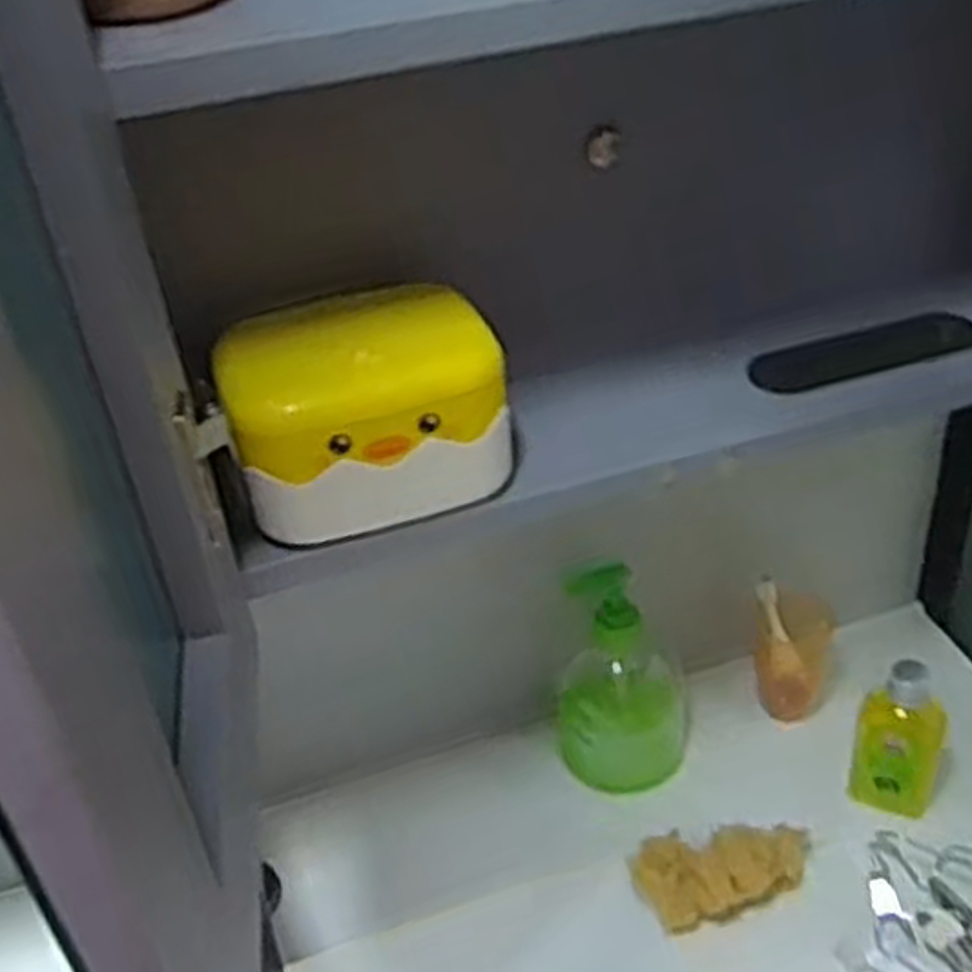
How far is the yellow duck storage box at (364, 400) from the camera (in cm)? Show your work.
Opposite edges: (228, 440), (507, 371)
Physical span ≈ 13.2 cm
Span in pixels = √((507 − 228)² + (440 − 371)²) = 287 px
Focal length ≈ 1220 px
Depth = focal length × physical span / span in pixels = 1220 × 13.2 / 287 = 56.1 cm
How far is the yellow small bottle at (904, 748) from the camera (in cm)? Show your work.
Opposite edges: (913, 658), (887, 813)
Physical span ≈ 10.0 cm
Span in pixels = √((913 − 887)² + (813 − 658)²) = 157 px
Depth = focal length × physical span / span in pixels = 1220 × 10.0 / 157 = 77.7 cm
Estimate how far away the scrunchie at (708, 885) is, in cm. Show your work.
Opposite edges: (634, 888), (811, 843)
Physical span ≈ 11.2 cm
Span in pixels = √((811 − 634)² + (888 − 843)²) = 183 px
Depth = focal length × physical span / span in pixels = 1220 × 11.2 / 183 = 74.7 cm
